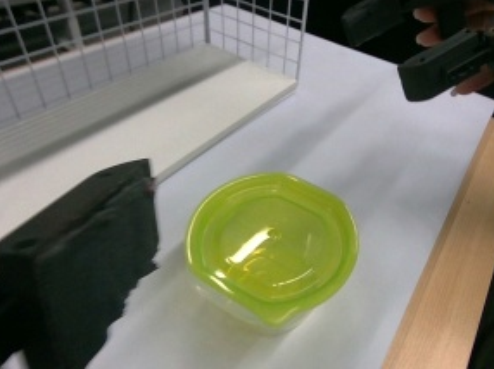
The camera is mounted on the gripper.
To pick up the lime-green lid seen at (273, 237), how wide is it across?
Answer:
around 9.9 cm
Depth estimate for the lime-green lid seen at (273, 237), please.
Answer:
around 24.4 cm
